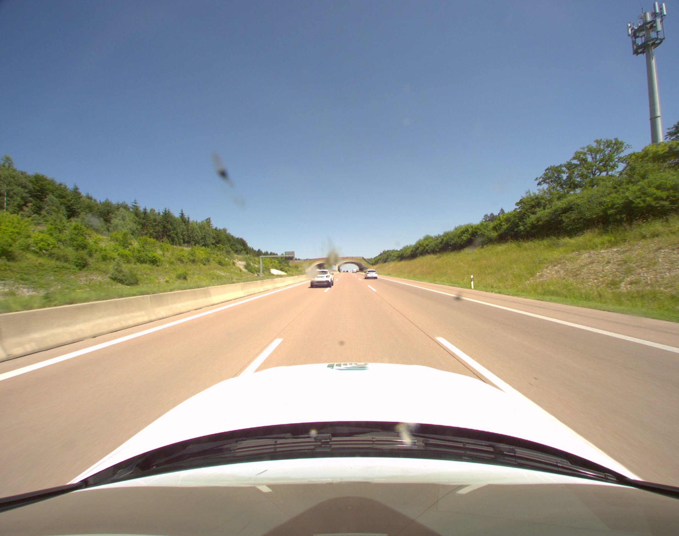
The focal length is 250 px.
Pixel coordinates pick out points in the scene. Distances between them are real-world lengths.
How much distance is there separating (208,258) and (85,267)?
33.6 meters

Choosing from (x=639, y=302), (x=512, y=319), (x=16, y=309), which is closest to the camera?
(x=16, y=309)

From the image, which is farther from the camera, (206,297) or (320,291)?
(320,291)

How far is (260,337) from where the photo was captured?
5808mm

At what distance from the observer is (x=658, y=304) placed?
9250mm

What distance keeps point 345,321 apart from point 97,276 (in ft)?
134

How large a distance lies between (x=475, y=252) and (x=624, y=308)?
29.2 meters

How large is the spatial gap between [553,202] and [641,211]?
42.2 ft

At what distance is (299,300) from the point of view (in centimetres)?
1266

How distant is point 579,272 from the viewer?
15.4 meters

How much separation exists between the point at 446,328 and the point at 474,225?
42859mm

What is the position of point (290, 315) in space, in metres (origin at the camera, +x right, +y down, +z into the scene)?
(-1.81, 1.63, 8.57)

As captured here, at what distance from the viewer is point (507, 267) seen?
22833mm

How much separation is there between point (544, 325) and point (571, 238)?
19751 millimetres

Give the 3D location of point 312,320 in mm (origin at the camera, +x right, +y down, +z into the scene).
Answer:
(-965, 1606, 7656)

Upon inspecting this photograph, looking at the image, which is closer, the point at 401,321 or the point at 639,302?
the point at 401,321

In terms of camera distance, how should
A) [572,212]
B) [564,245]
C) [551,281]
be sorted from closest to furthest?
[551,281]
[564,245]
[572,212]

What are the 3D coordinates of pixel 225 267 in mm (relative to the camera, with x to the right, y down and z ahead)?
(-33888, 201, 72455)

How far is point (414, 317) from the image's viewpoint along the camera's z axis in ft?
25.9

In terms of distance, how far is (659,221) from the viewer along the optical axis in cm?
1538

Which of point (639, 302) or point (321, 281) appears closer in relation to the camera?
point (639, 302)

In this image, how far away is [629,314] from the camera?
25.4ft

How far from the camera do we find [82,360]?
177 inches
